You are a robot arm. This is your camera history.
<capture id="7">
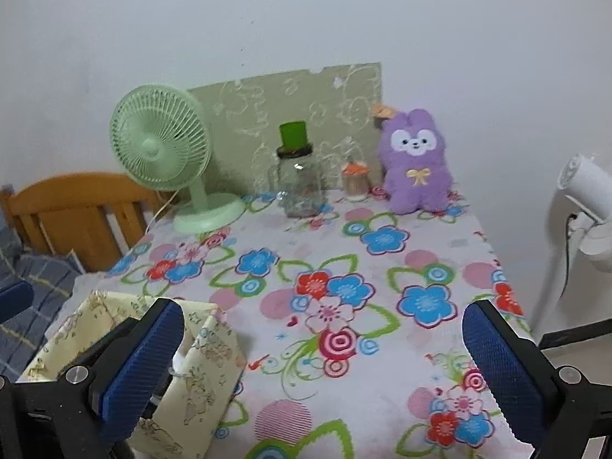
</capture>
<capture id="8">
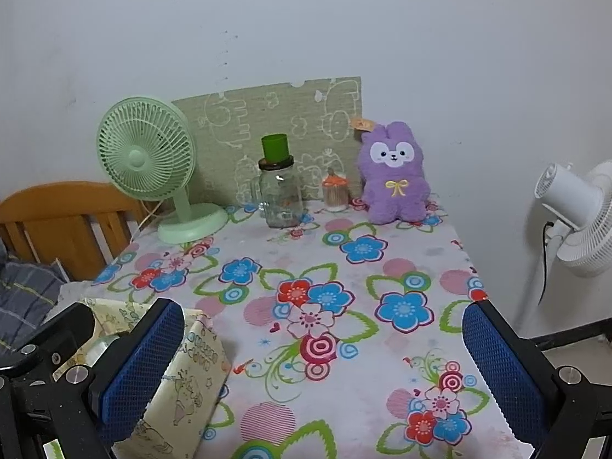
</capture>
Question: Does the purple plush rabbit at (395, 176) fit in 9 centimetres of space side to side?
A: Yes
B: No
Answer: B

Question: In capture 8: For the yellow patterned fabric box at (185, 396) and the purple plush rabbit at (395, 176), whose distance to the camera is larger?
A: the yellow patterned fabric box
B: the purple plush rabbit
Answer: B

